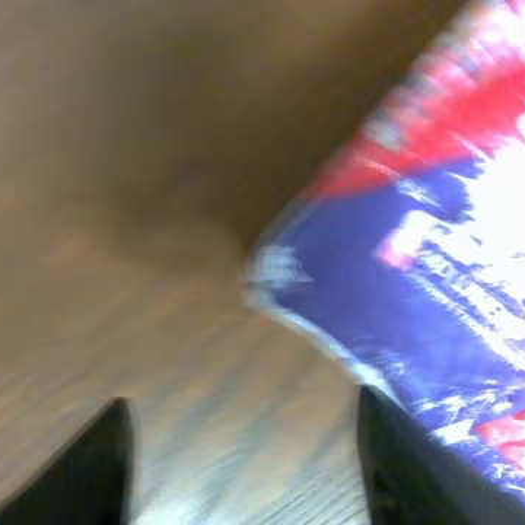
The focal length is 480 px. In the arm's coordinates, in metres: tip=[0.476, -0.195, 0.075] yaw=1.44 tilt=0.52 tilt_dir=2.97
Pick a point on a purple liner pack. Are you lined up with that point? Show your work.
Purple liner pack: at (477, 261)
Where the gripper would land: (226, 374)
Gap right in the image ≈ 0.061 m
Gap up in the image ≈ 0.036 m
Image right, in the arm's axes = (cos(yaw), sin(yaw)) = (cos(1.44), sin(1.44)) = (0.130, 0.991)
Image up, in the arm's axes = (-sin(yaw), cos(yaw)) = (-0.991, 0.130)
Move = gap right * image right + gap up * image up = 0.061 * (0.130, 0.991) + 0.036 * (-0.991, 0.130) = (-0.028, 0.065) m
Goal = tip + move = (0.476, -0.195) + (-0.028, 0.065) = (0.448, -0.130) m
Length of the move = sqrt((-0.028)^2 + 0.065^2) = 0.071 m
Lined up (within 0.02 m)? 0.071 >= 0.02, so no
